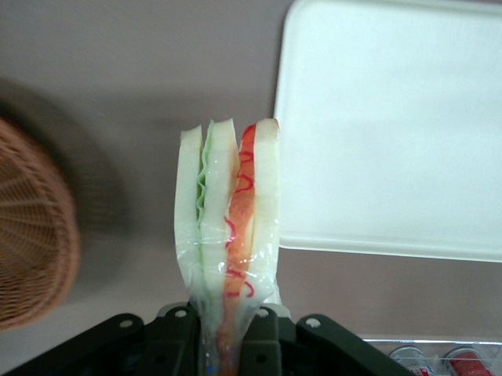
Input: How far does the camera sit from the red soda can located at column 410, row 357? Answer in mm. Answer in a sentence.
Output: The z-distance from the camera to the red soda can located at column 410, row 357 is 458 millimetres.
